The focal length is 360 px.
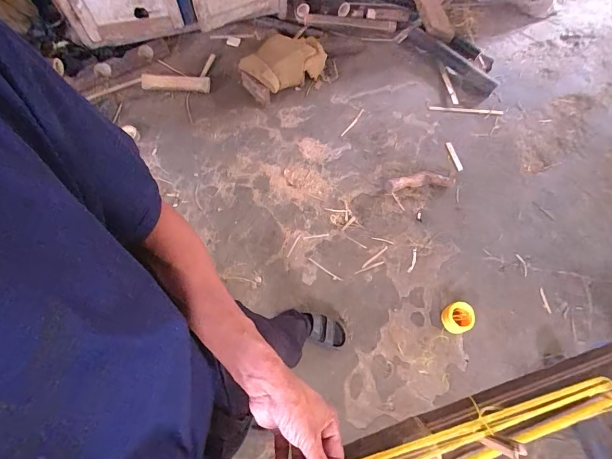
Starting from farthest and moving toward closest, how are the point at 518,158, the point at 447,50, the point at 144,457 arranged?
1. the point at 447,50
2. the point at 518,158
3. the point at 144,457

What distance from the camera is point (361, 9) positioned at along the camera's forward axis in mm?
1896

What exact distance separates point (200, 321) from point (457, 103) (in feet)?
5.414

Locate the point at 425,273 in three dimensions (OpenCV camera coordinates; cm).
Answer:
(45.4, 16.7, 138.2)

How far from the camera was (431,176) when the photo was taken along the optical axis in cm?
147.9

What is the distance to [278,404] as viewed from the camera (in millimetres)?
372

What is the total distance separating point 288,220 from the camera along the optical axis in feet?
4.820

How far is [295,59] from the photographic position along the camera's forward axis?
1.604m

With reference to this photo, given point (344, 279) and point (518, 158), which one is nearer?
point (344, 279)

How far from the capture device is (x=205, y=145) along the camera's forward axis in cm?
160.5

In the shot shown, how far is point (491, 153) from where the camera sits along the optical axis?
1.575 metres

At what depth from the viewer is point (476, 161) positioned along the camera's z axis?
155.7 centimetres

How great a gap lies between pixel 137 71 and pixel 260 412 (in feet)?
5.978

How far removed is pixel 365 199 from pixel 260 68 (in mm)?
757

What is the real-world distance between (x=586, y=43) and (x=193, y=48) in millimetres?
1938

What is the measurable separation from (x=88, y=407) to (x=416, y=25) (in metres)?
2.077

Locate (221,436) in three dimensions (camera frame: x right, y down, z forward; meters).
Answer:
(-0.094, 0.229, 0.404)

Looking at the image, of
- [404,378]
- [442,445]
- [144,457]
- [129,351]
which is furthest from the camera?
[404,378]

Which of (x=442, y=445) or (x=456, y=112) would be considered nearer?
(x=442, y=445)

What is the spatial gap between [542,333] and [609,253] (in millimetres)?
459

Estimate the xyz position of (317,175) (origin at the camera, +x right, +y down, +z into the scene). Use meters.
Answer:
(0.050, -0.231, 1.563)

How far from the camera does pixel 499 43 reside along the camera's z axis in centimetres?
181.6
